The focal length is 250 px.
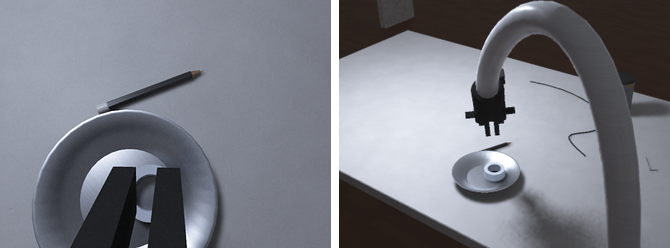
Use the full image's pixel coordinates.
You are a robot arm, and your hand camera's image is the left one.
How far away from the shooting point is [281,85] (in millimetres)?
280

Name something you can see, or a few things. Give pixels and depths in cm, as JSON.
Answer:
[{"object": "plate", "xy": [121, 146], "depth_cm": 24.4}, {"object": "pencil", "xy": [146, 91], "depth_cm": 25.8}]

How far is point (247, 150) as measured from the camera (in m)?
0.257

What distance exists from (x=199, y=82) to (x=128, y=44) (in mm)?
92

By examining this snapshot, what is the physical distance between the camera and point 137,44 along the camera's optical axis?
0.282 meters

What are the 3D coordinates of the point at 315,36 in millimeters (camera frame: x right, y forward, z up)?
(184, 302, 108)

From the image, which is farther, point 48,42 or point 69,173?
point 48,42

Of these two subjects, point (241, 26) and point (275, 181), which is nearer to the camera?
point (275, 181)

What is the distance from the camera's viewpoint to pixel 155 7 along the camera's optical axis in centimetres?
29.8

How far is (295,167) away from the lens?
25.6cm

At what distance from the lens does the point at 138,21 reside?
0.954 feet

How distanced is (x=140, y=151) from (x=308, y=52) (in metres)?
0.232

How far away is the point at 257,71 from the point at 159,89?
116 mm

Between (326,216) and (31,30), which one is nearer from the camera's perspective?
(326,216)

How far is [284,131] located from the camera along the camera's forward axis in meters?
0.266

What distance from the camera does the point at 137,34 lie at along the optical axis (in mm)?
286

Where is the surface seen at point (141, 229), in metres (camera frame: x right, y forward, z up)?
(-0.022, 0.226, -0.097)

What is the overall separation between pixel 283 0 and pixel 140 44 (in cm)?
19.2
